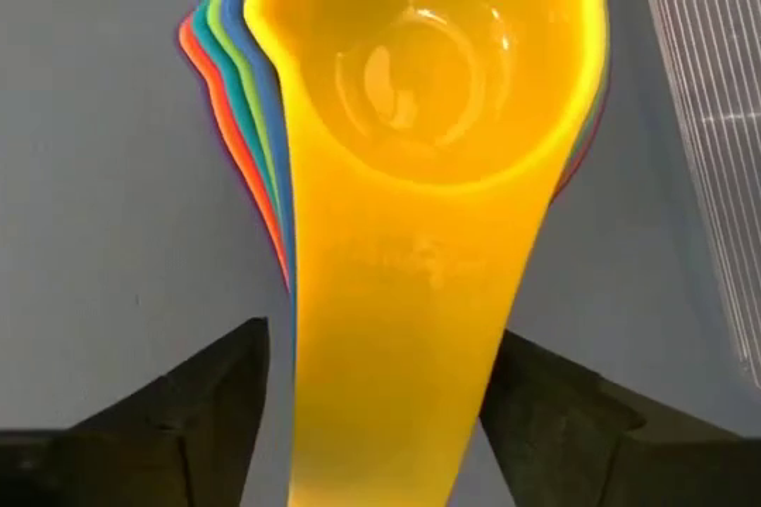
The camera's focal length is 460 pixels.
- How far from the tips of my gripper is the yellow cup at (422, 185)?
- 2.0 inches
